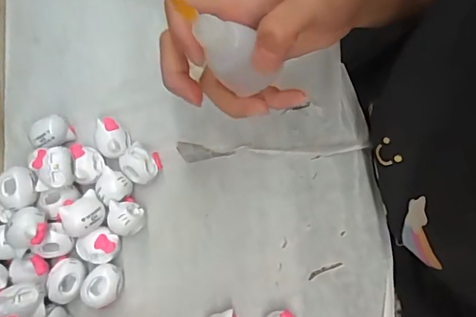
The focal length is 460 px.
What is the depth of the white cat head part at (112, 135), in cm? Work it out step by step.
Opposite edges: (111, 117), (111, 159)
True span: about 2.7 cm
Apparent span = 159 - 117 = 42 px
Depth = focal length * true span / apparent span = 460 * 2.7 / 42 = 29.6 cm
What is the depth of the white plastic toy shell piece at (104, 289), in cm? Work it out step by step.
Opposite edges: (102, 264), (102, 308)
True span: about 2.6 cm
Apparent span = 308 - 264 = 44 px
Depth = focal length * true span / apparent span = 460 * 2.6 / 44 = 27.2 cm
